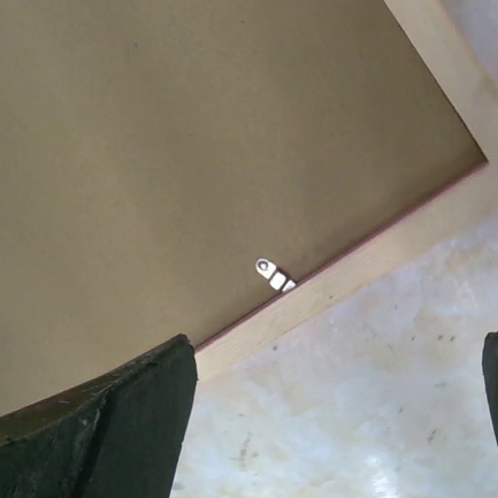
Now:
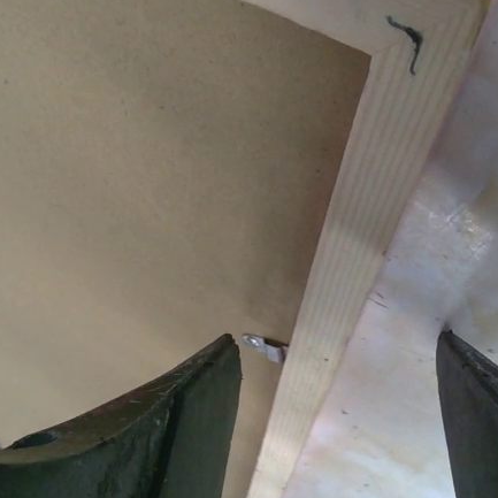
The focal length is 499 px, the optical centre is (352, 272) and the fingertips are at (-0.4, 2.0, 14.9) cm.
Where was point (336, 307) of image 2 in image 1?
[349, 276]
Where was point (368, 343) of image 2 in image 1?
[338, 305]
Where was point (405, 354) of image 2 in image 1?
[356, 321]
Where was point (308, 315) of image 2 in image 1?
[332, 273]
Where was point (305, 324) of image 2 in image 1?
[326, 276]
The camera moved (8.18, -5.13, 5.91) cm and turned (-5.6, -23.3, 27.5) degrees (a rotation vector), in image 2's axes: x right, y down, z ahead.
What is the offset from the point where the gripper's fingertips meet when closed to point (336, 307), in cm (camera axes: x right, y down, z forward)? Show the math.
In image 1: (349, 276)
Lens distortion: small
With the camera's turn undone = (349, 276) rotated by (5.6, 23.3, -27.5) degrees = (546, 176)
Parallax in x = 546 - 336 = 210 px
Pixels from centre = 546 - 352 = 194 px
Depth = (focal length * move right - pixels from centre * move ahead) / parallax = (499 * 8.18 - 194 * 5.91) / 210 = (4081.82 - 1146.54) / 210 = 2935.28 / 210 = 14.0 cm
Right of the camera = (x - centre x) * depth / focal length = (336 - 352) * 14.0 / 499 = -0.4 cm
Down from the camera = (y - centre y) * depth / focal length = (307 - 272) * 14.0 / 499 = 1.0 cm
From the fingertips = (right, down, depth) - fingertips = (-0.4, 1.0, 14.0) - (-0.4, 2.0, 14.9) = (0.0, -1.0, -0.9) cm
Between the fingers? maybe
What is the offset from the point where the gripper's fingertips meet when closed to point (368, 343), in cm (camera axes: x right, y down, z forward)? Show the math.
In image 1: (338, 305)
Lens distortion: small
With the camera's turn undone = (338, 305) rotated by (5.6, 23.3, -27.5) degrees = (549, 210)
Parallax in x = 549 - 368 = 181 px
Pixels from centre = 549 - 352 = 197 px
Depth = (focal length * move right - pixels from centre * move ahead) / parallax = (499 * 8.18 - 197 * 5.91) / 181 = (4081.82 - 1164.27) / 181 = 2917.55 / 181 = 16.1 cm
Right of the camera = (x - centre x) * depth / focal length = (368 - 352) * 16.1 / 499 = 0.5 cm
Down from the camera = (y - centre y) * depth / focal length = (343 - 272) * 16.1 / 499 = 2.3 cm
From the fingertips = (right, down, depth) - fingertips = (0.5, 2.3, 16.1) - (-0.4, 2.0, 14.9) = (0.9, 0.3, 1.2) cm
Between the fingers? maybe
